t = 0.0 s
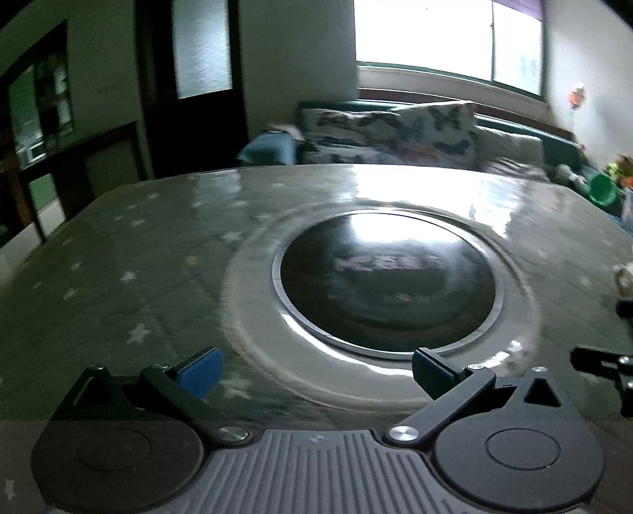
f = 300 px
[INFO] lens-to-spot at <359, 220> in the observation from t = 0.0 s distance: 360 millimeters
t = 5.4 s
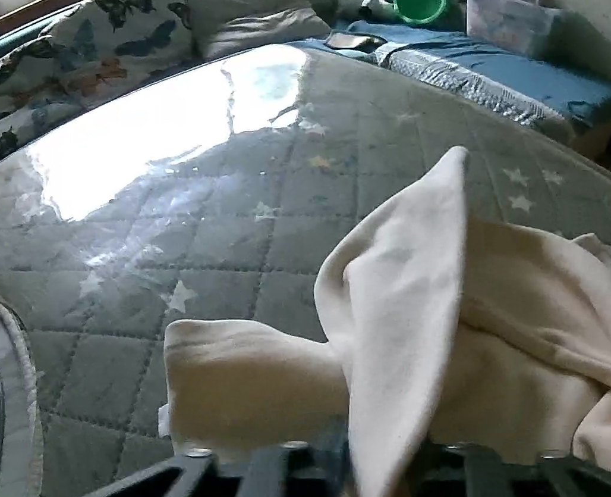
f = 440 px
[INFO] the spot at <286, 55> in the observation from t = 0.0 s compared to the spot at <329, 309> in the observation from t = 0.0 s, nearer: The spot at <329, 309> in the observation from t = 0.0 s
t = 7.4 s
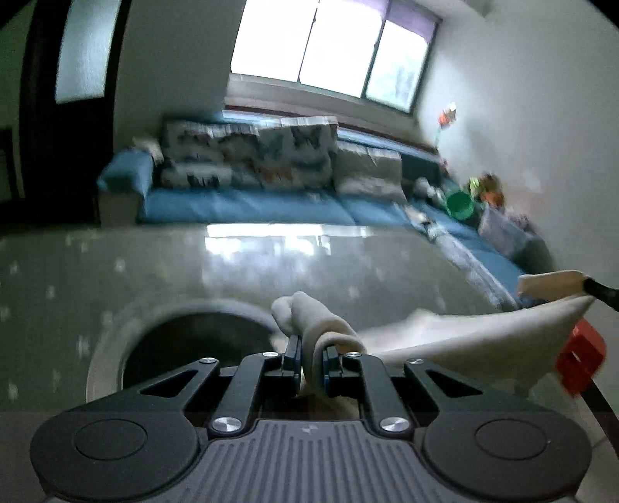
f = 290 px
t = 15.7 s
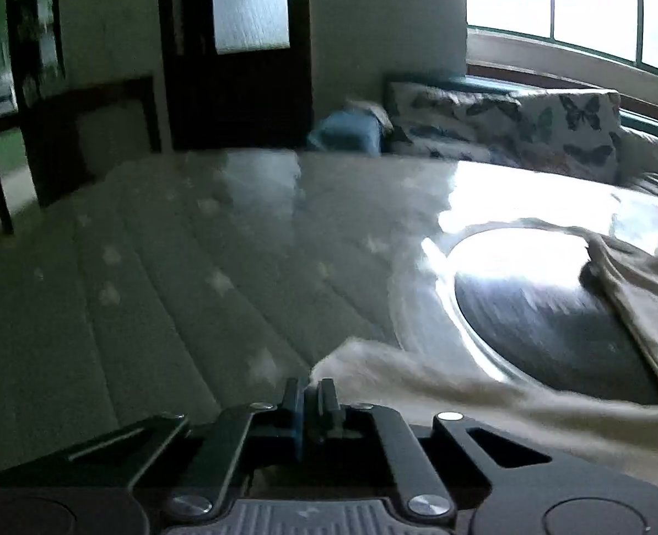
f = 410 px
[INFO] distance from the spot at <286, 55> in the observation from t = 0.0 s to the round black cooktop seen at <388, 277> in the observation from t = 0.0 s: 1917 millimeters
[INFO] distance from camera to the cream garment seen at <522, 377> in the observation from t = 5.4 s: 155 millimeters
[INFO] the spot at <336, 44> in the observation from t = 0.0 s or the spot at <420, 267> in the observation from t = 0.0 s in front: The spot at <420, 267> in the observation from t = 0.0 s
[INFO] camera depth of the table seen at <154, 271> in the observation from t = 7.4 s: 409 millimeters
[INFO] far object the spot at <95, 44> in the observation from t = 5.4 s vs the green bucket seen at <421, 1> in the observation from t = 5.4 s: The green bucket seen at <421, 1> in the observation from t = 5.4 s
